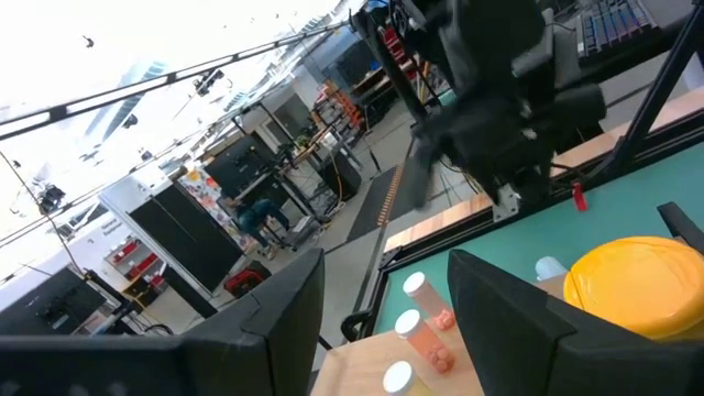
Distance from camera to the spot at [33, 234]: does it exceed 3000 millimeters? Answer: Yes.
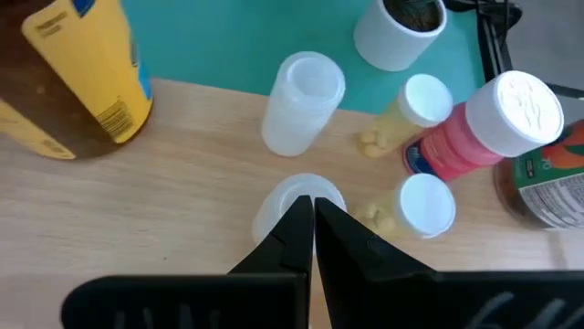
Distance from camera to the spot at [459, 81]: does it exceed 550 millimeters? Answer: No.
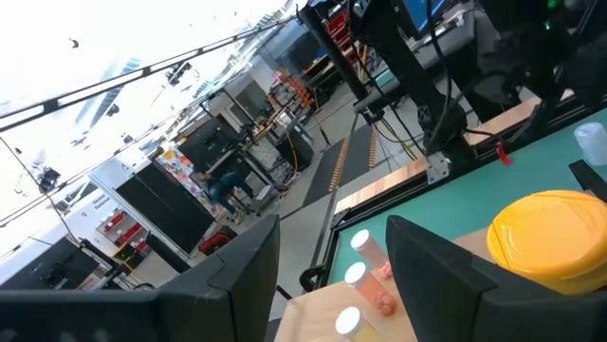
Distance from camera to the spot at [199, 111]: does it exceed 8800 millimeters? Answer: No.
